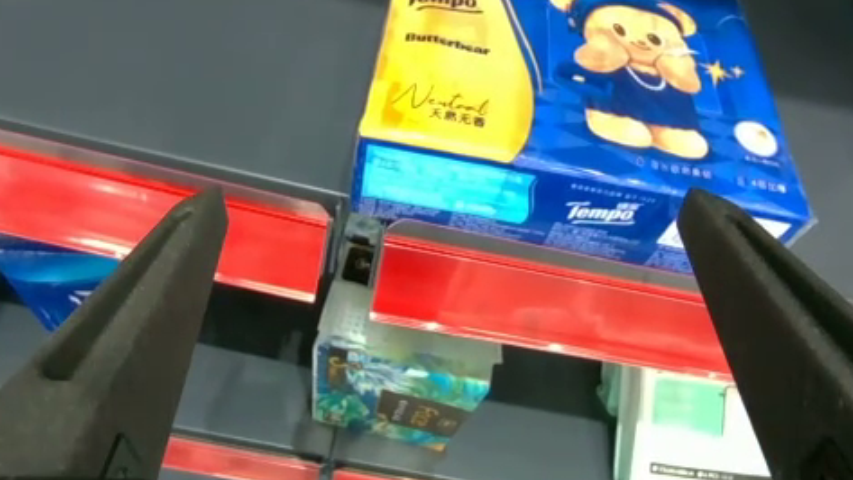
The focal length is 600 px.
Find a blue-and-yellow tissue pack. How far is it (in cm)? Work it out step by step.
Pixel: (572, 101)
Edge pixels: (378, 61), (786, 143)
Apparent size = sqrt((786 - 378)^2 + (143 - 61)^2) = 416 px
Real size ≈ 15.3 cm
Distance = focal length * real size / apparent size = 600 * 15.3 / 416 = 22.1 cm
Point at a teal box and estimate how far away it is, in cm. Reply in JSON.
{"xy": [399, 376], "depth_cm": 44.8}
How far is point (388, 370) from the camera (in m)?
0.445
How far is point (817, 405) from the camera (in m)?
0.081
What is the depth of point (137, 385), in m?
0.086
